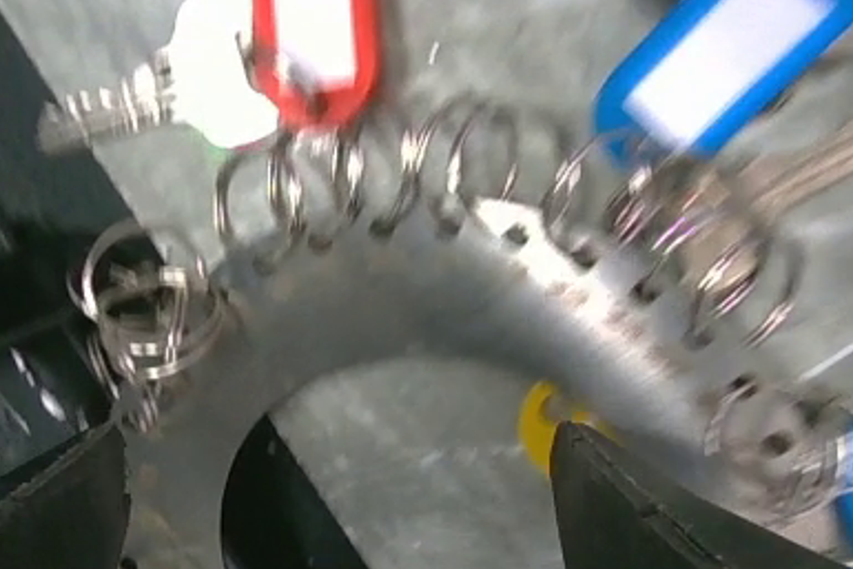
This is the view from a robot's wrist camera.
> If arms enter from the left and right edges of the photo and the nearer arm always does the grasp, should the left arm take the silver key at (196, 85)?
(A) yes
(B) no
A
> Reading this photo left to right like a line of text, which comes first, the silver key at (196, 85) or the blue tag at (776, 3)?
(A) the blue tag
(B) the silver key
B
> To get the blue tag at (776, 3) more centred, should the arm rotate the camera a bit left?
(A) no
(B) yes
A
